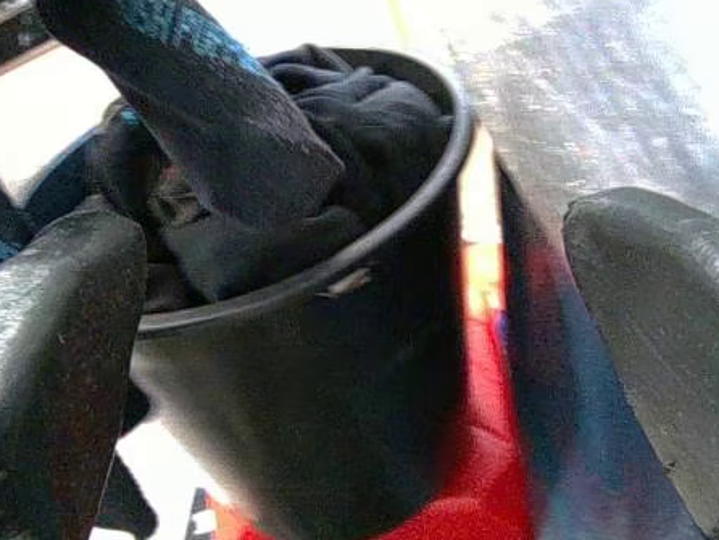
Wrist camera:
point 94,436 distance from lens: 2.9in.
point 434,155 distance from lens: 12.7in.
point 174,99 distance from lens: 5.8in.
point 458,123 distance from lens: 12.8in.
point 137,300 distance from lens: 3.6in.
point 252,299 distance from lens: 10.5in.
